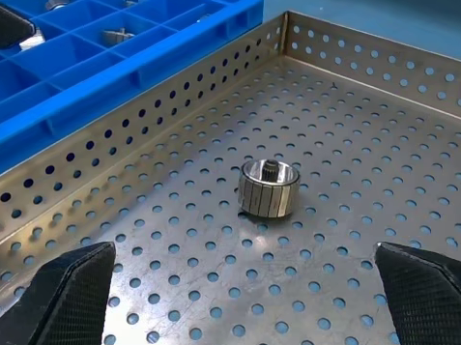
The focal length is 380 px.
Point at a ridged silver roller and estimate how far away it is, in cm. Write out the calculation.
Pixel: (268, 181)
Edges: (238, 185), (298, 191)
Span in pixels = sqrt((298 - 238)^2 + (191 - 185)^2) = 60 px
Physical span ≈ 3.5 cm
Depth = focal length * physical span / span in pixels = 380 * 3.5 / 60 = 22.2 cm
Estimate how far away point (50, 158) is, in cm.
22.7
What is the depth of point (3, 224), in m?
0.22
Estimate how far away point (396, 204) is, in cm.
23.9
